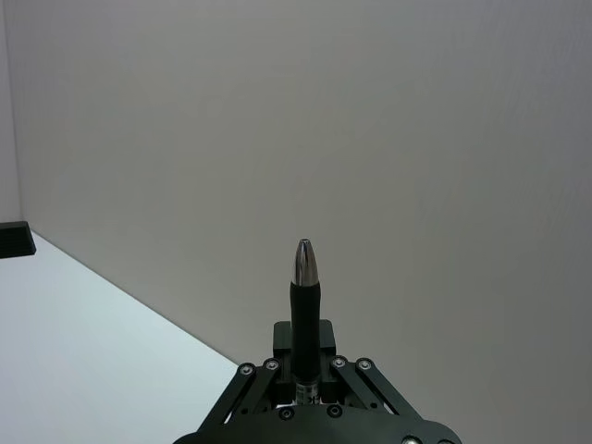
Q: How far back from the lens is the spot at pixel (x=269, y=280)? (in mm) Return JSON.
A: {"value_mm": 409}
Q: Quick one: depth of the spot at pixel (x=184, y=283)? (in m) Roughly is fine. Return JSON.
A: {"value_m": 0.50}
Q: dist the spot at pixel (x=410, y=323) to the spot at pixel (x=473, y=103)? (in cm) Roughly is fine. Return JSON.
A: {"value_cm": 19}
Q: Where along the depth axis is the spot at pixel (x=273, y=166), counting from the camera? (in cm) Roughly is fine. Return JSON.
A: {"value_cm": 37}
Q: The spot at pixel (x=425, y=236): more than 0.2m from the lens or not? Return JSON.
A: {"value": true}
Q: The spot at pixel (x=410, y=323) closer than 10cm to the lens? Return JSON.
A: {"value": false}
